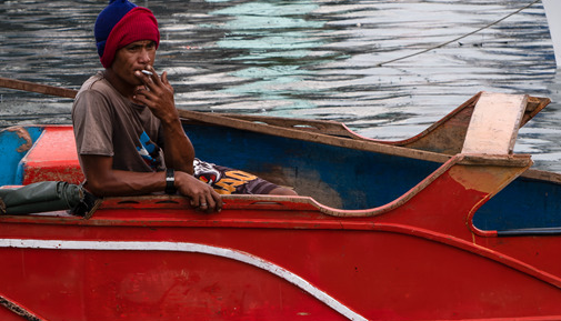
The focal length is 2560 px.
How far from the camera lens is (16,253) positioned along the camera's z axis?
10026 millimetres

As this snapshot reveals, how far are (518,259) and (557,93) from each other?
1044 centimetres

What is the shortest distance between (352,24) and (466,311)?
620 inches

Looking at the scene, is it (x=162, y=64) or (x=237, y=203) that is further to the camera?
(x=162, y=64)

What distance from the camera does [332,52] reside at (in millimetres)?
23518

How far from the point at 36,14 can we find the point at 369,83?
23.7ft

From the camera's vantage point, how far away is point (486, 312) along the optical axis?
1026 cm

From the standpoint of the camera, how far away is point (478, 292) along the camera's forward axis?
10215mm

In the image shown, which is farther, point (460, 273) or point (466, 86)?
point (466, 86)

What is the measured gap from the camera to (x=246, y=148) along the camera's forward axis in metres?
13.0

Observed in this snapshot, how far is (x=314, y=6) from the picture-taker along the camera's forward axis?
27.9 m

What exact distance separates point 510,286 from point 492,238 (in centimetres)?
24

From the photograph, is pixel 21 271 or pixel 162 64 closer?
pixel 21 271

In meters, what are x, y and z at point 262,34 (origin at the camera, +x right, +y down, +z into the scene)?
(-0.17, -1.23, 25.11)

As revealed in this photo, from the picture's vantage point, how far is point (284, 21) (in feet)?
86.3

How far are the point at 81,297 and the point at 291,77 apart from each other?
38.4 feet

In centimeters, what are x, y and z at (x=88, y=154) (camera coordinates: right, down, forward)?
(-74, -2, 981)

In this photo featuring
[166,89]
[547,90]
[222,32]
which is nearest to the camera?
[166,89]

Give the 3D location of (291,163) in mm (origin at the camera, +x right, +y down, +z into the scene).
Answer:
(56, 17, 12957)

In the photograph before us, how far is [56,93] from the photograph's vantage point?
12397 millimetres

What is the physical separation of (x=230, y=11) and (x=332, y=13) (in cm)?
116

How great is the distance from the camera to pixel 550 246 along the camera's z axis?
10151 mm

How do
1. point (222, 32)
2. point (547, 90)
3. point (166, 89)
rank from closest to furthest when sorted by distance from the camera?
point (166, 89), point (547, 90), point (222, 32)
